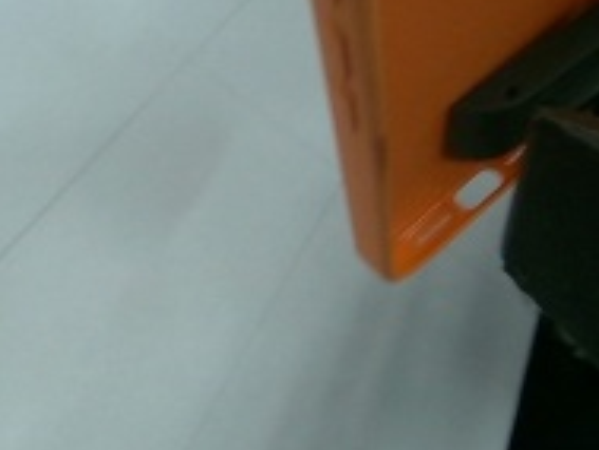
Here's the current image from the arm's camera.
Looking through the camera, the surface at (x=438, y=229) is about 172 millimetres away.
The surface at (x=33, y=419) has a depth from the camera of 210 millimetres.
Measured from the camera, the closer of the surface at (x=451, y=74) and the surface at (x=163, y=172) is the surface at (x=451, y=74).
Comparing how far the surface at (x=185, y=52) and the surface at (x=106, y=343) are from the camera, the nearer is the surface at (x=106, y=343).
